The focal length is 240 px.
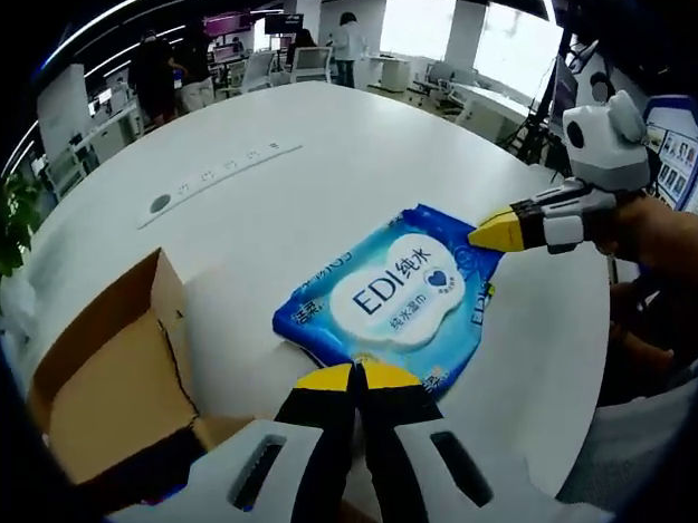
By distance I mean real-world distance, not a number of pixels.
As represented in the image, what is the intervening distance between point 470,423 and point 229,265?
251 millimetres

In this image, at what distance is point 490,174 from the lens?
0.358 m

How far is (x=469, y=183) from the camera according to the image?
326mm

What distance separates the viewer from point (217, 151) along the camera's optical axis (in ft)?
1.163

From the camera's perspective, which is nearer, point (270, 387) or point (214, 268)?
point (270, 387)

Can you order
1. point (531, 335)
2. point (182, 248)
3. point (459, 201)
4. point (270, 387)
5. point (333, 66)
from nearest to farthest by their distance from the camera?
point (270, 387) < point (531, 335) < point (182, 248) < point (459, 201) < point (333, 66)

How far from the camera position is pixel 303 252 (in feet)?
0.730

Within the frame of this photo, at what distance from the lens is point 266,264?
212 millimetres

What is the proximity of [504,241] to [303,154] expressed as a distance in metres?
0.309

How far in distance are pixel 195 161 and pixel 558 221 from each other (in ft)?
1.648

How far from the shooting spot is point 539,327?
180 mm

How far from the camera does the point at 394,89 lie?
365.6cm

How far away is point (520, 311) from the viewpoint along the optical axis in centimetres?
19.2

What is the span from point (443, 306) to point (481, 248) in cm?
6.7

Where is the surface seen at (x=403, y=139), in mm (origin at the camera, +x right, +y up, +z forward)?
(103, 233, 402)

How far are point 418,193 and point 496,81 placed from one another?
15.156ft

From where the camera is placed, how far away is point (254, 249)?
222mm

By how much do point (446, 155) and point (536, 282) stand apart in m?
0.279

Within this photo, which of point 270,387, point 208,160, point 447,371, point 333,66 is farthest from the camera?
point 333,66

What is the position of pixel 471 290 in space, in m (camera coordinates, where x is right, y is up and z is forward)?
(0.092, -0.022, 0.160)

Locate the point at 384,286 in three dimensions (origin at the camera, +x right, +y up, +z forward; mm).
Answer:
(25, -17, 162)

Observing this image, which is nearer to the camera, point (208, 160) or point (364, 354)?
point (364, 354)

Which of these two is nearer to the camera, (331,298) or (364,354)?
(364,354)
